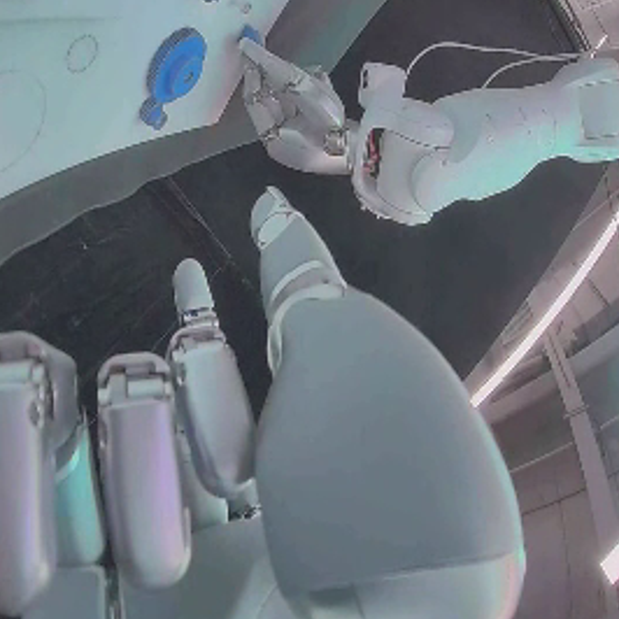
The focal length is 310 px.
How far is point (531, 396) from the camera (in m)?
2.202
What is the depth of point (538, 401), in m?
2.159
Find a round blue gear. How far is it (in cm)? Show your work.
Location: (175, 68)
Opposite edges: (156, 101), (196, 33)
Apparent size = √((196 - 156)² + (101 - 33)²) = 79 px
True size ≈ 5.9 cm
Distance = focal length × true size / apparent size = 310 × 5.9 / 79 = 23.2 cm
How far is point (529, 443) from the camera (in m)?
2.111
